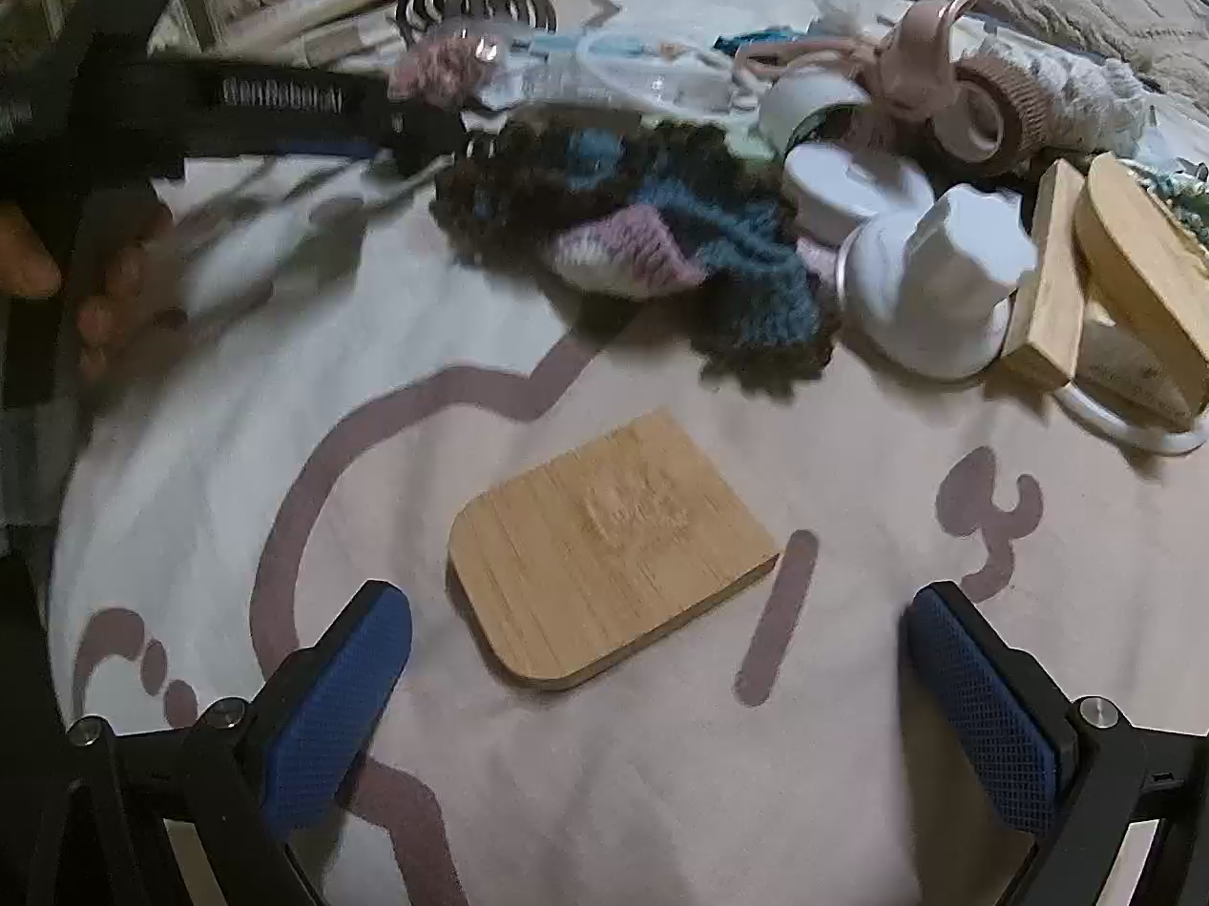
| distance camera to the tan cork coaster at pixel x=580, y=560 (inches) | 4.1 |
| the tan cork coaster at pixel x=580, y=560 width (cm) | 5.3 |
